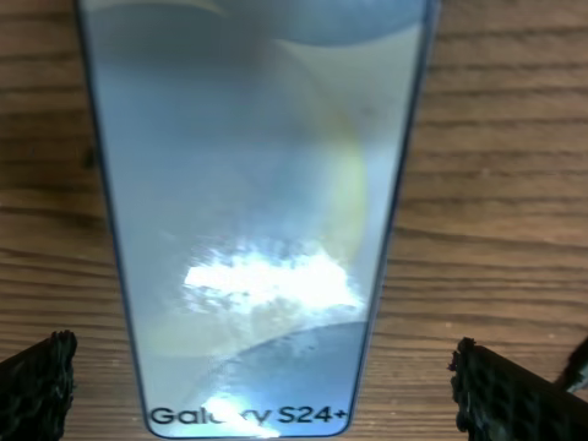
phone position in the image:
(x=259, y=210)
